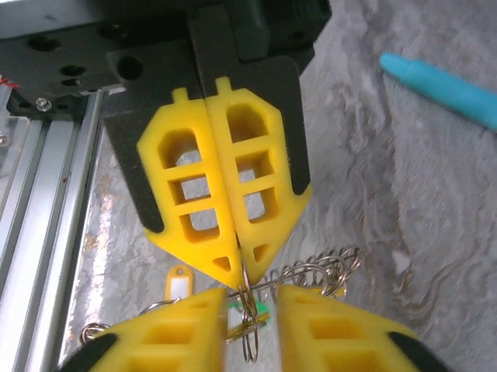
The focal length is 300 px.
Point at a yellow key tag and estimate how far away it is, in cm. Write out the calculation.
Pixel: (180, 275)
Endpoints: (166, 282), (192, 282)
Span in pixels = 192 - 166 = 26 px
Real span ≈ 2.2 cm
Distance = focal length × real span / span in pixels = 300 × 2.2 / 26 = 25.4 cm
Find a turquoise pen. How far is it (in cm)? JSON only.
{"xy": [471, 101], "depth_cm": 35.8}
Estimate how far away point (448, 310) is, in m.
0.28
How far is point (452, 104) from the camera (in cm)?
37.1
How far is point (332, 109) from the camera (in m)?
0.36
